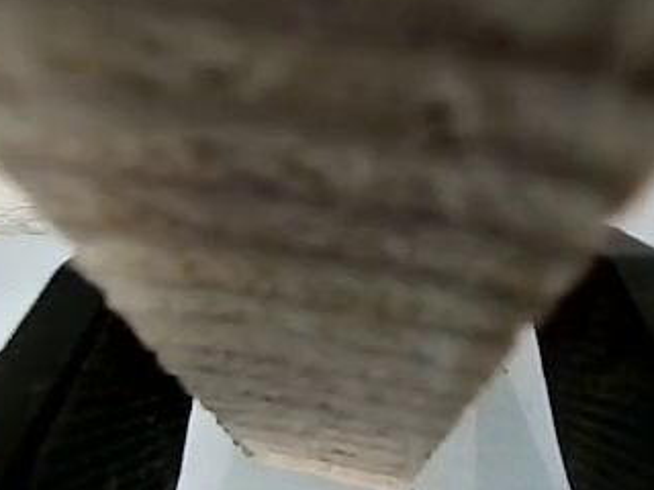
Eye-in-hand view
Along the camera's viewing axis, the point at [332, 484] is 11 centimetres out.
Seen from the camera, the point at [41, 405] lies at a depth of 6 centimetres.
By my estimate, the point at [227, 382] is 8 centimetres from the camera.
